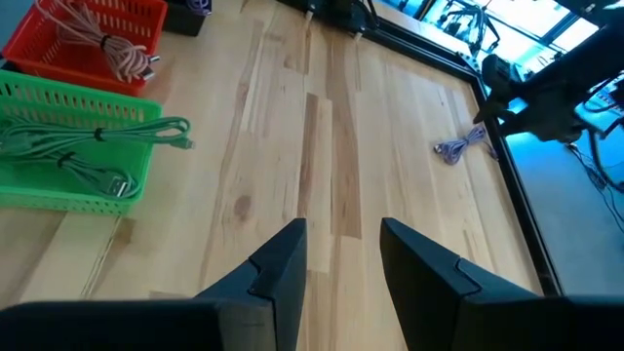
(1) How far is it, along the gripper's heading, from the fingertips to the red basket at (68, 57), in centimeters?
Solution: Estimated 28.9 centimeters.
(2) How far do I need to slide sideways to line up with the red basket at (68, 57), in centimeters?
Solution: 29.9 centimeters to the left or so.
